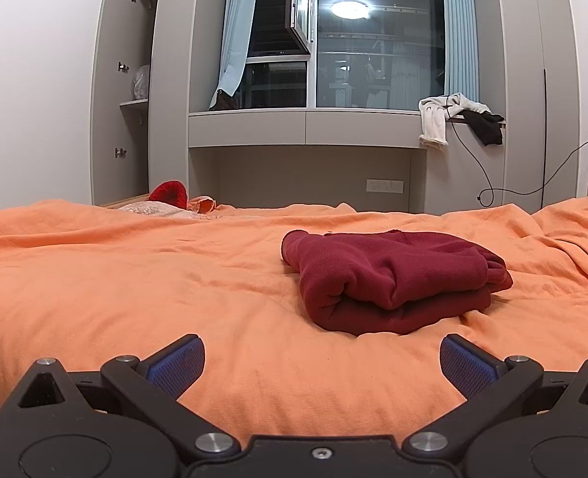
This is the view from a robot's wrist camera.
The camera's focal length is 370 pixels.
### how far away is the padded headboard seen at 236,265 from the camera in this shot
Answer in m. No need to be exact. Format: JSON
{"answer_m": null}

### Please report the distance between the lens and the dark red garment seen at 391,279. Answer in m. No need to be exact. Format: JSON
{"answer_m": 0.3}

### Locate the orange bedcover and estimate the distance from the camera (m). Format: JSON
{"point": [98, 293], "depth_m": 0.3}

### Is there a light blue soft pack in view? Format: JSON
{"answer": false}

